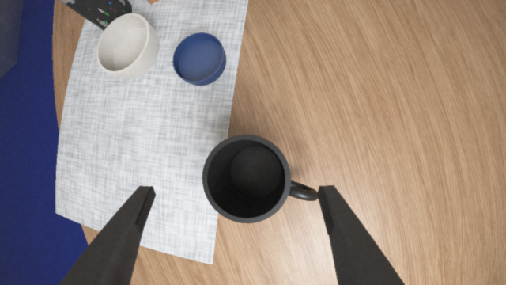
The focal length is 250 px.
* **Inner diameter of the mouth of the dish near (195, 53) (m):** 0.068
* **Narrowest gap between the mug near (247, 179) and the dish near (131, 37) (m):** 0.174
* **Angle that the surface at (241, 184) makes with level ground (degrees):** 1
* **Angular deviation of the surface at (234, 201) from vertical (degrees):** 2
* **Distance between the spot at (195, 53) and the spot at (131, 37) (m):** 0.123
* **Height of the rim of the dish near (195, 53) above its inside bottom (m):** 0.018
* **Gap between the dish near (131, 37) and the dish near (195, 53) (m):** 0.037
